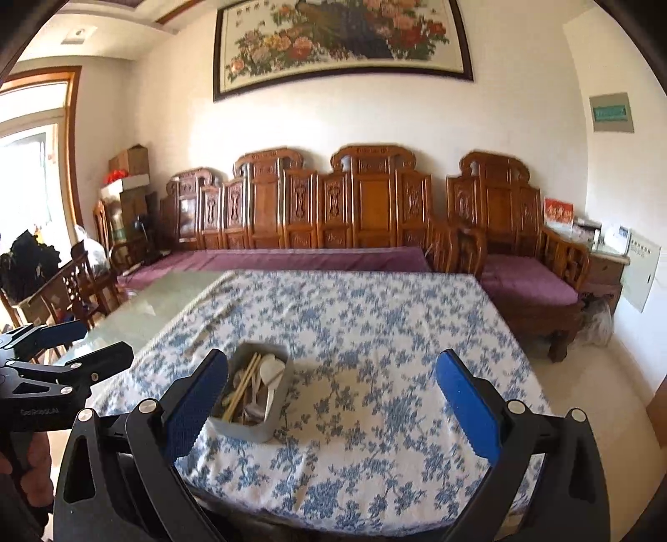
- Depth-wise, the spot at pixel column 481, row 316 or the spot at pixel column 531, row 256: which comes first? Use a full sentence.
- Looking at the spot at pixel column 481, row 316 and the spot at pixel column 531, row 256, the camera sits closer to the spot at pixel column 481, row 316.
- Depth-wise, the spot at pixel column 187, row 342 or the spot at pixel column 287, row 428: which comes first? Use a full sentence.
- Looking at the spot at pixel column 187, row 342 and the spot at pixel column 287, row 428, the camera sits closer to the spot at pixel column 287, row 428.
- Depth-wise, the spot at pixel column 435, row 490 or the spot at pixel column 369, row 124: which comes first? Use a full sentence.
- Looking at the spot at pixel column 435, row 490 and the spot at pixel column 369, row 124, the camera sits closer to the spot at pixel column 435, row 490.
- How much distance separates the camera from the spot at pixel column 459, row 279? [millimeters] Use a full sentence.
- Measured from the camera, the spot at pixel column 459, row 279 is 851mm away.
- Find the distance between the spot at pixel column 187, row 342 and the spot at pixel column 531, row 256. [millimeters] Use a full sentence.
- From the spot at pixel column 187, row 342 to the spot at pixel column 531, row 256 it is 1852mm.
- Between the spot at pixel column 435, row 490 and the spot at pixel column 459, row 279, how far is it? [millimeters] Use a full sentence.
- The actual distance between the spot at pixel column 459, row 279 and the spot at pixel column 435, row 490 is close to 742mm.
